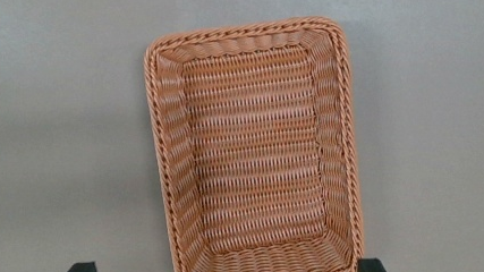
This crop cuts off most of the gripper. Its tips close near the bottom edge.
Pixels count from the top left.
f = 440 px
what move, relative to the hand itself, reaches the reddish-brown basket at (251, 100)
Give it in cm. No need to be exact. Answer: 1cm right, 2cm up, 42cm forward
